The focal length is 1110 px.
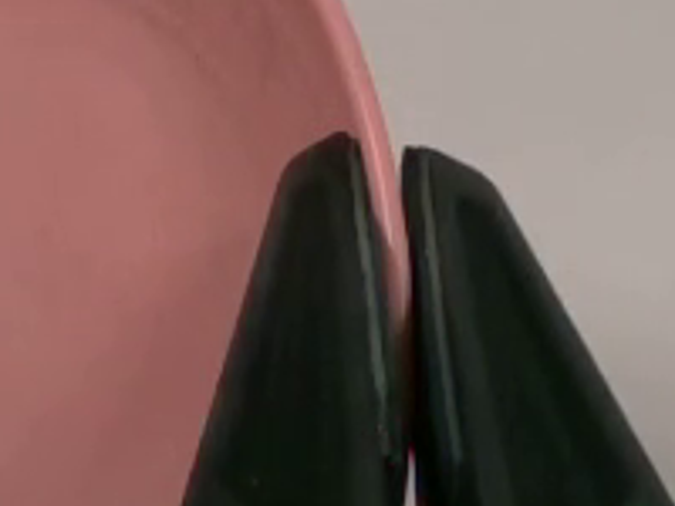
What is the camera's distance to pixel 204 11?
156mm

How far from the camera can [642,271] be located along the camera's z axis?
422 mm

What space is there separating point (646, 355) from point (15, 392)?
0.275 m

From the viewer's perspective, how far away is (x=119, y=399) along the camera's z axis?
0.530 ft

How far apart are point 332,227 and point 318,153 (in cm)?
1.3

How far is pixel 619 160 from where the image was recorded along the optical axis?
456 millimetres

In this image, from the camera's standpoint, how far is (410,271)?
0.373ft

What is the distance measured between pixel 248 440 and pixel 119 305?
0.079 metres

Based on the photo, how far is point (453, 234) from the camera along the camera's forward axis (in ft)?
0.369

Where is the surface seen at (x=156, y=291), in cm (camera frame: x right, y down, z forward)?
(-2.6, 0.5, 16.0)

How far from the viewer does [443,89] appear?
1.577 ft

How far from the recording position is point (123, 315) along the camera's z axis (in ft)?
0.536

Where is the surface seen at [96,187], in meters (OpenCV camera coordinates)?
(-0.037, -0.010, 0.169)

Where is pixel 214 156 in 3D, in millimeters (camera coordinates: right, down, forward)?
(-18, -14, 156)

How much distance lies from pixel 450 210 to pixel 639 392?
11.57 inches

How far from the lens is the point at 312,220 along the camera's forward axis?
114mm

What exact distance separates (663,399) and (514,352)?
30.7 cm
